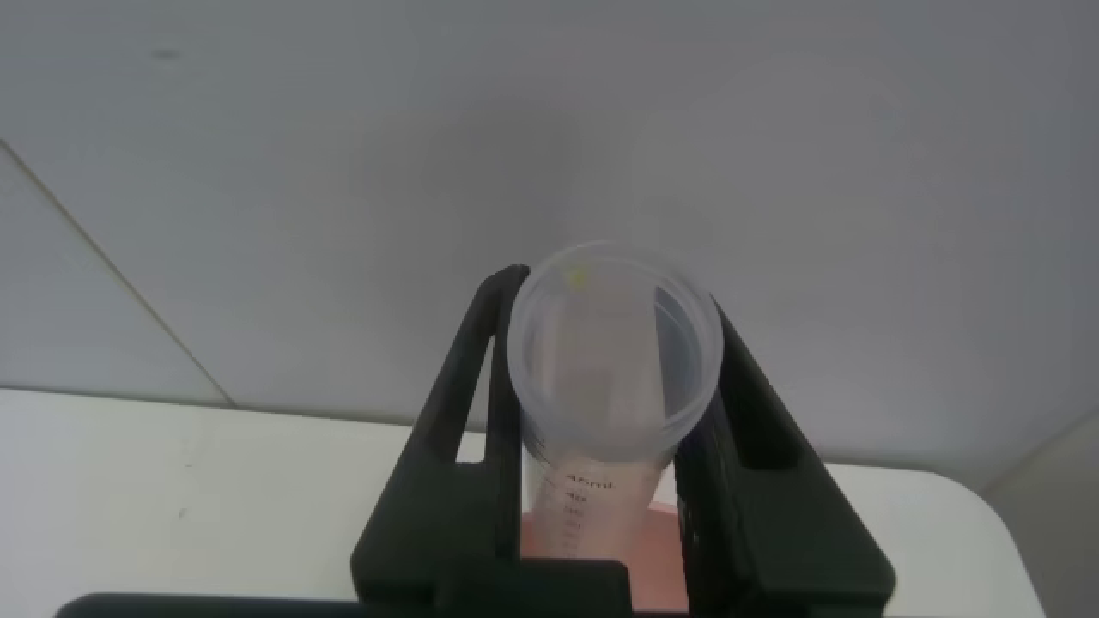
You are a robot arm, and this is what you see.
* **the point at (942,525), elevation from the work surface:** 0.0in
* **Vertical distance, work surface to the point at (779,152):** 6.6in
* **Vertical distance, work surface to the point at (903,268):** 5.0in
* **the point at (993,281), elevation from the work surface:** 4.8in
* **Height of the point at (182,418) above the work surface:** 0.0in
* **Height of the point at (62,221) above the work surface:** 5.0in
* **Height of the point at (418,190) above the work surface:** 5.9in
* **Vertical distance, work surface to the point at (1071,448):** 1.1in
